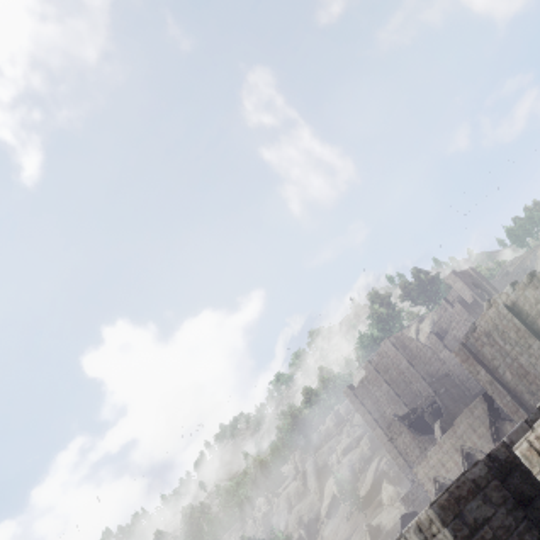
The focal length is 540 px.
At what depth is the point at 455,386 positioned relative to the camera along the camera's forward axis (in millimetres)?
57091

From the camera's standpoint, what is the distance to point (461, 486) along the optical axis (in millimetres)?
9286

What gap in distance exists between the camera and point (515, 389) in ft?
111

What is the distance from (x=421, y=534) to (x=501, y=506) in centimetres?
134

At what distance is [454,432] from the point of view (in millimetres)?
39211

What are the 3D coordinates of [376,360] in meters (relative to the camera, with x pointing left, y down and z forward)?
(-13.64, 10.42, 68.94)

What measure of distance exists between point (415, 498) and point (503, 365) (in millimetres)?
34512

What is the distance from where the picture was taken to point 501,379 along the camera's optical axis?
113 ft

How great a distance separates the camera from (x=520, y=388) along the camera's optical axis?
3330cm

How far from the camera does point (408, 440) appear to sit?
55.6 meters

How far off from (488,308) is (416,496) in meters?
37.0

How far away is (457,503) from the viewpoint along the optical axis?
29.9 feet

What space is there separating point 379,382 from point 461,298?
14.8 m

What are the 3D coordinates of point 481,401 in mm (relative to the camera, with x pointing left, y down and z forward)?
(-14035, 8174, 36378)

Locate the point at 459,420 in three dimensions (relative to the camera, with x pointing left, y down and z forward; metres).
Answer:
(-13.23, 9.79, 38.52)

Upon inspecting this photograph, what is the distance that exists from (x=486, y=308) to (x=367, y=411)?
132 ft

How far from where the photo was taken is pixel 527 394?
108 ft
